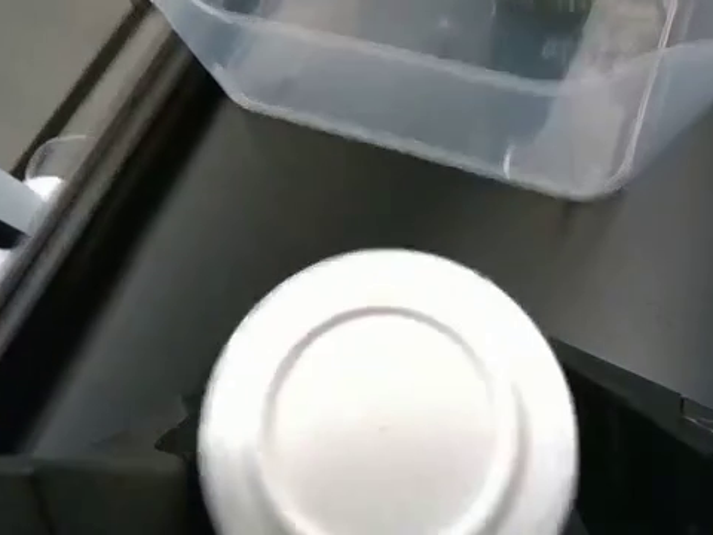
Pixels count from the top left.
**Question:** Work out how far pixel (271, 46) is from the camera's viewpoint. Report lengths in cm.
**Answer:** about 15.6 centimetres

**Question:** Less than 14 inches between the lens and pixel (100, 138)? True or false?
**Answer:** true

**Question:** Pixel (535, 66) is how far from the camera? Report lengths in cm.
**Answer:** about 19.4 centimetres

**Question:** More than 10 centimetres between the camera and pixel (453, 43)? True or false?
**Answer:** true

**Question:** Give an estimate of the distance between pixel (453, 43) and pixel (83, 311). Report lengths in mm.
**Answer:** about 187 millimetres

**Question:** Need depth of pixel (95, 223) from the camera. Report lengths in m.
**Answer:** about 0.189 metres

